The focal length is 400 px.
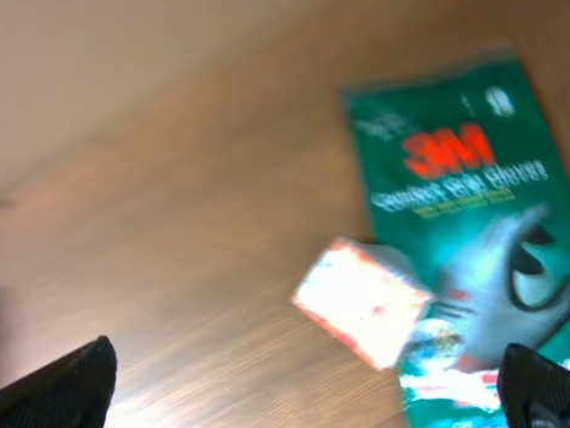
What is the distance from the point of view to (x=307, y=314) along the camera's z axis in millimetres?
306

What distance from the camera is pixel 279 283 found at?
32.1 centimetres

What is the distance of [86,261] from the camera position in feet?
1.24

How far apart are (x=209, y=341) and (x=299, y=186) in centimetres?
14.7

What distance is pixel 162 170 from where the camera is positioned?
0.39 metres

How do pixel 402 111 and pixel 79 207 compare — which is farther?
pixel 79 207

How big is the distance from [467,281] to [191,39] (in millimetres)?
301

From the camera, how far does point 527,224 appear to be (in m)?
0.28

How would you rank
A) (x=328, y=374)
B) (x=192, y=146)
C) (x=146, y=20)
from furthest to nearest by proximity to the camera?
(x=192, y=146) > (x=146, y=20) > (x=328, y=374)

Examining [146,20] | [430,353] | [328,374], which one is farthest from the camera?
[146,20]

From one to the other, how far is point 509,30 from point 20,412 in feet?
1.39

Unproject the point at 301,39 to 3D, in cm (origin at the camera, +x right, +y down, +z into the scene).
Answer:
(1.7, -17.7, 40.5)

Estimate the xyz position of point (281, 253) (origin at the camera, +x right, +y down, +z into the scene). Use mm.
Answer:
(-2, 33, 329)

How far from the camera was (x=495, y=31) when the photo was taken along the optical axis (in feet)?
1.15

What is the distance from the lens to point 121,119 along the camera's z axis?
394 millimetres

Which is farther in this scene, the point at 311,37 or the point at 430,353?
the point at 311,37

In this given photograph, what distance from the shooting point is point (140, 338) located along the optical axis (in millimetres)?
335

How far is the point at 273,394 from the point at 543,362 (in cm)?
24.6

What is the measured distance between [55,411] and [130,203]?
33.3 centimetres

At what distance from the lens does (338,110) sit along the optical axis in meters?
0.36

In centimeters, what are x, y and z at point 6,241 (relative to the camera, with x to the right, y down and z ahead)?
(-27.8, 2.8, 41.2)

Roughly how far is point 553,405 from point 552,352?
0.21 metres

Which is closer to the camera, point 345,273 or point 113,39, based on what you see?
point 345,273
